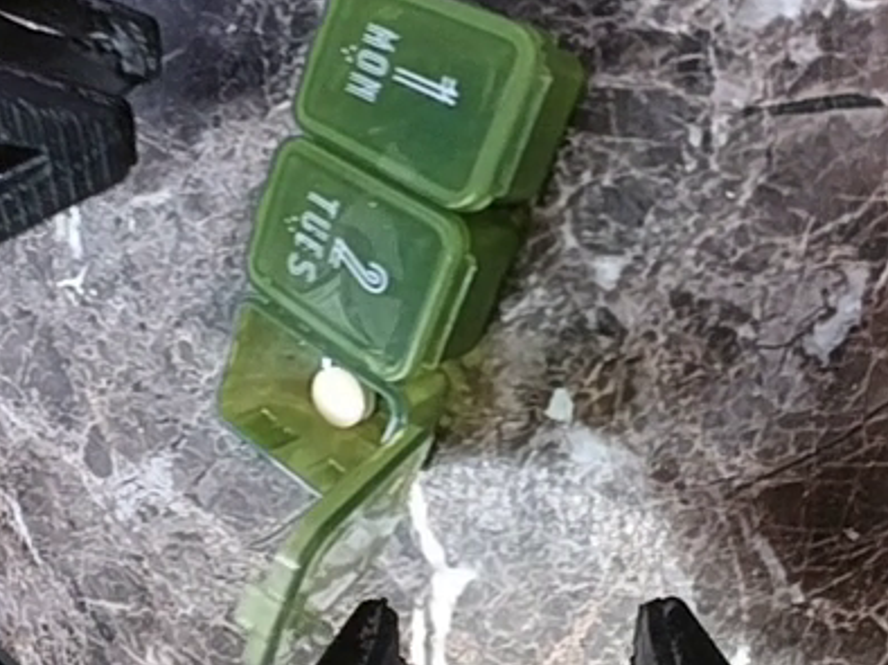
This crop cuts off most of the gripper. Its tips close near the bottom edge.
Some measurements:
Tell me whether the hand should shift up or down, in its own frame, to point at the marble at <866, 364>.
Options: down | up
up
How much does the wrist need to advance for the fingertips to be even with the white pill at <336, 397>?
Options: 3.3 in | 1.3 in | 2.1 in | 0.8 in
2.1 in
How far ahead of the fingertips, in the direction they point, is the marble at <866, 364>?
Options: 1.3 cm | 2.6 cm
2.6 cm
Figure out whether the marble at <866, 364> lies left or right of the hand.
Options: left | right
right
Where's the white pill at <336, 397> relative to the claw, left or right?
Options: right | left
left
